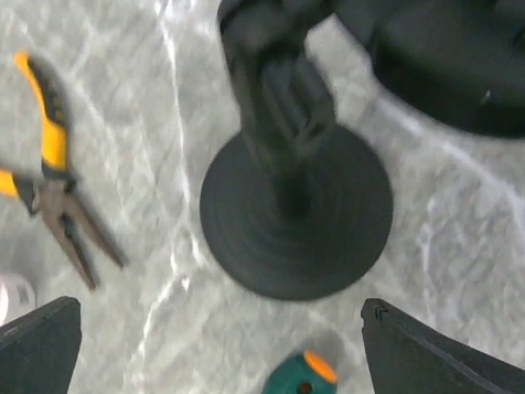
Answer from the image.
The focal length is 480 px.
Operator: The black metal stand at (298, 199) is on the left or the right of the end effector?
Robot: right
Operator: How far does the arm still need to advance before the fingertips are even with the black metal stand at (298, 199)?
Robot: approx. 3.9 inches
